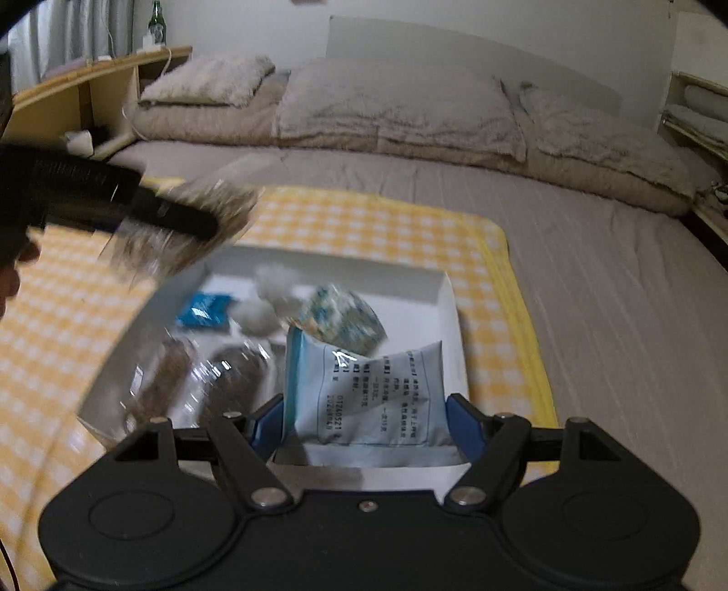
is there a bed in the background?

Yes, there's a bed with pillows behind the table.

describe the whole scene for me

A black gripper holds a silvery packet with printed text over a white bin of small packaged items. The bin sits on a yellow and white checkered cloth, and another black gripper on the left holds a clear plastic-wrapped item. Behind it all is a bed with grey-beige bedding and pillows.

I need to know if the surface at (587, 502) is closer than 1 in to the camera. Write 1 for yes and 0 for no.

0

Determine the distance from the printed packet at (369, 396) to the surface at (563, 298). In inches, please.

17.6 in

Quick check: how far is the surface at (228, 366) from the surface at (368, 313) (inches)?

5.9 in

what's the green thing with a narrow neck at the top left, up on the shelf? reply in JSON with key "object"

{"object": "bottle"}

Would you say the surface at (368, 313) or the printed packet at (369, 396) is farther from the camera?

the surface at (368, 313)

